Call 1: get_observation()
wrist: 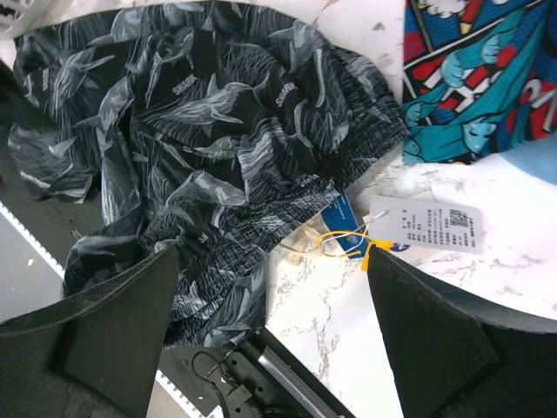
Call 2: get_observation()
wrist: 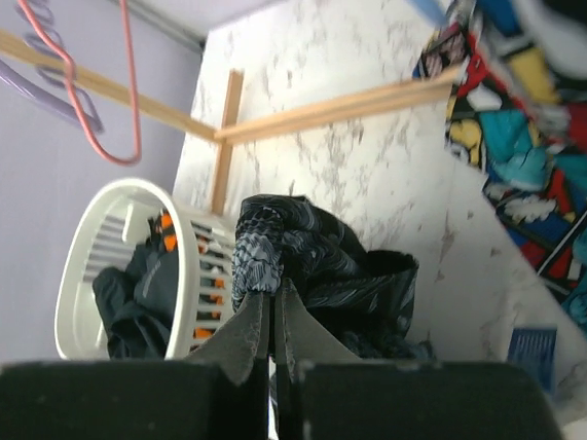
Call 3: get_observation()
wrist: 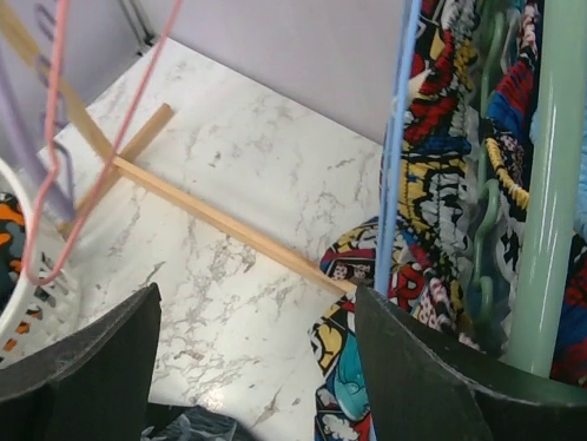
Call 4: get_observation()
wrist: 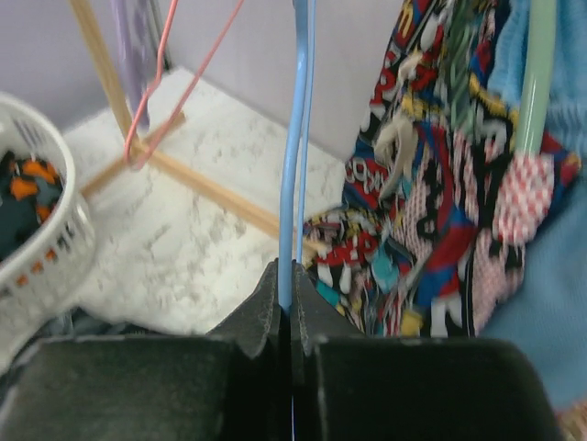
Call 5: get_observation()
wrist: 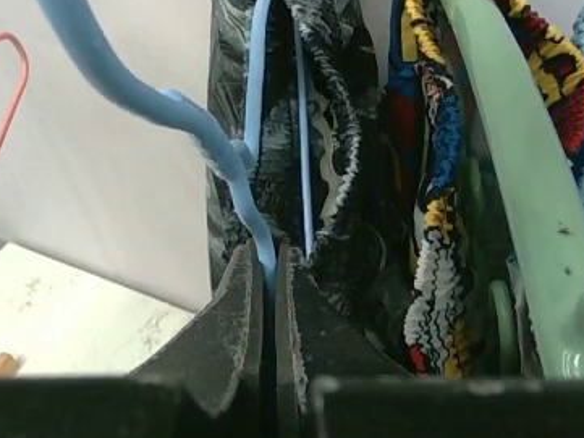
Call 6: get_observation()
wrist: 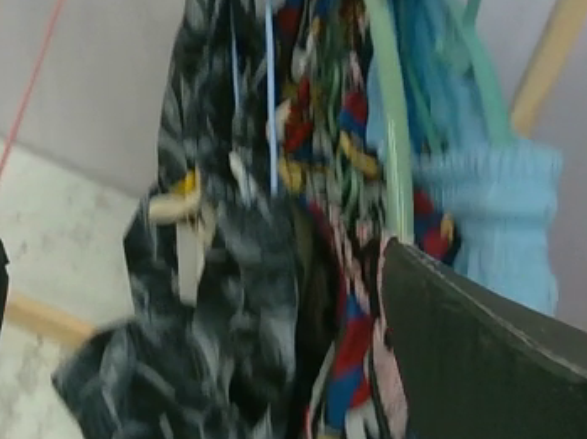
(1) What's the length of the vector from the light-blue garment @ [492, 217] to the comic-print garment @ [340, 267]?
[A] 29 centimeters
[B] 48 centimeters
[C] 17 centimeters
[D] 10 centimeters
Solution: D
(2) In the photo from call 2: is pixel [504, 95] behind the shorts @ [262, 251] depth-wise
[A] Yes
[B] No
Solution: A
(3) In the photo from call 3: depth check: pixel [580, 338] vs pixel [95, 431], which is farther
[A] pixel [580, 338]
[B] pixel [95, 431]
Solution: A
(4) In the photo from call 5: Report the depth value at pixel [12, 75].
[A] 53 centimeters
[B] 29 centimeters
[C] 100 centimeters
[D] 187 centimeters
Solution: A
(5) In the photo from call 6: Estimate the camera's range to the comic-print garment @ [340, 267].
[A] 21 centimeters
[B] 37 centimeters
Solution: B
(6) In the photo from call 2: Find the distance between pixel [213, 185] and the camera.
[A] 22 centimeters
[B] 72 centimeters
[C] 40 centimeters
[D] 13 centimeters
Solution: B
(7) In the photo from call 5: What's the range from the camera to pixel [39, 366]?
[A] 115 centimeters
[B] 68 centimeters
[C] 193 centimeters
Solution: B
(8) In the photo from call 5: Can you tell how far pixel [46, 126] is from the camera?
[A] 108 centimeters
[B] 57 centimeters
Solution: B
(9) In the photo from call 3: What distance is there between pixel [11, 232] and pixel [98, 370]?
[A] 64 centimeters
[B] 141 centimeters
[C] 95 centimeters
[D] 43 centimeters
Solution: A
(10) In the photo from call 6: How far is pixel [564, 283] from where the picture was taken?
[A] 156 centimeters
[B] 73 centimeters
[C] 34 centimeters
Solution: B
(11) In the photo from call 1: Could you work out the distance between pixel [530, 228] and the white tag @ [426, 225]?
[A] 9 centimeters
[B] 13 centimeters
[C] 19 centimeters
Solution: A
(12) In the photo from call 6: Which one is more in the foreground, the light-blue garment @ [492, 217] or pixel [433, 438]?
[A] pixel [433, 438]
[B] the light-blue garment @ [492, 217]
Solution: A
